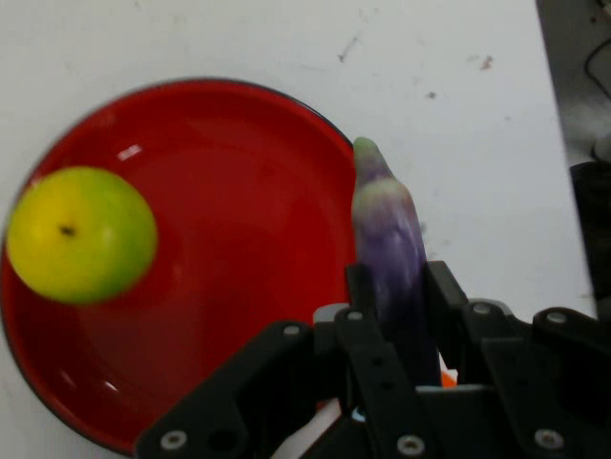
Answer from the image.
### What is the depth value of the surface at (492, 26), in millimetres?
449 millimetres

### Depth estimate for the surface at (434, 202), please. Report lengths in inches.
16.2 inches

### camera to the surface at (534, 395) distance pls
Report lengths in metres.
0.106 metres

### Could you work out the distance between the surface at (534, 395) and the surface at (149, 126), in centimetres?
35.1 centimetres

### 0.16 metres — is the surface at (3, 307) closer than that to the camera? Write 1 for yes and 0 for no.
0

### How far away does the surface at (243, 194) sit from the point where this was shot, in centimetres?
40.8 centimetres

